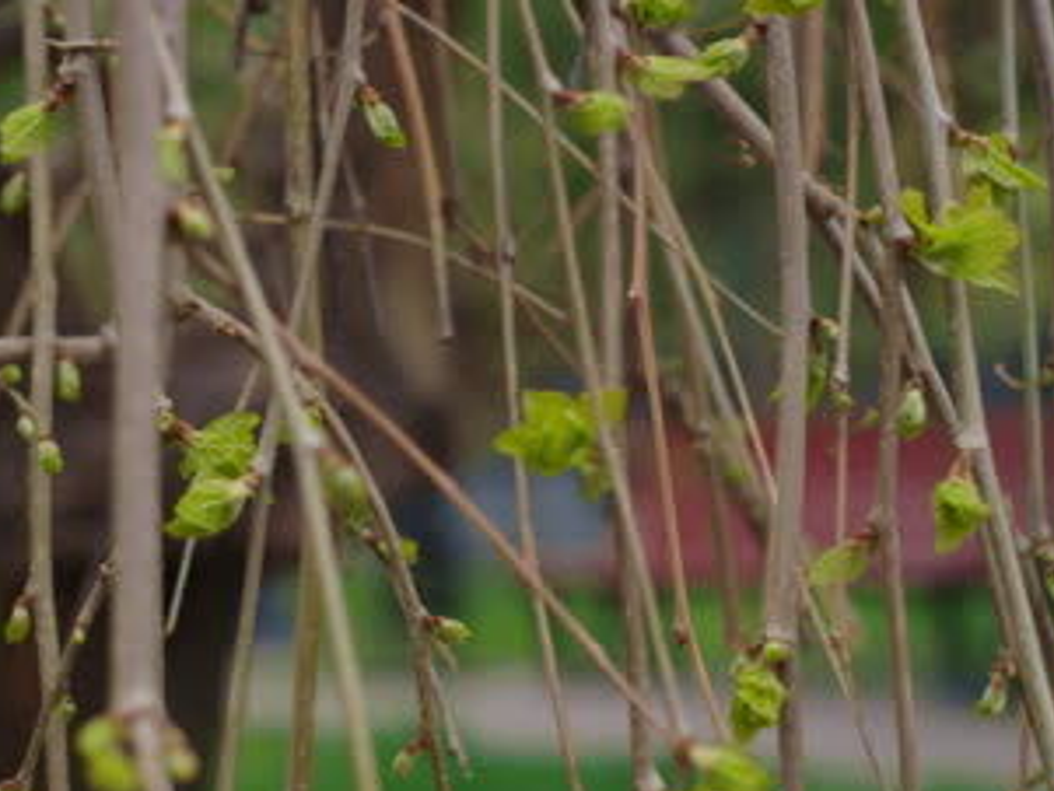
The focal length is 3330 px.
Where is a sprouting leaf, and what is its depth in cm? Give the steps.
Pixel: (562, 435)
Endpoints: (495, 446), (625, 414)
Span in the image = √((625 − 495)² + (446 − 414)²) = 134 px
Real span ≈ 2.7 cm
Depth = focal length × real span / span in the image = 3330 × 2.7 / 134 = 67.1 cm
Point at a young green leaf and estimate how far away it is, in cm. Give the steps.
Pixel: (964, 239)
Endpoints: (901, 201), (1017, 288)
Span in the image = √((1017 − 901)² + (288 − 201)²) = 145 px
Real span ≈ 3.3 cm
Depth = focal length × real span / span in the image = 3330 × 3.3 / 145 = 75.8 cm
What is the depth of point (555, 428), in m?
0.678
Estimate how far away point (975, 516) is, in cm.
74.5
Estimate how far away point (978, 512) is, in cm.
74.4
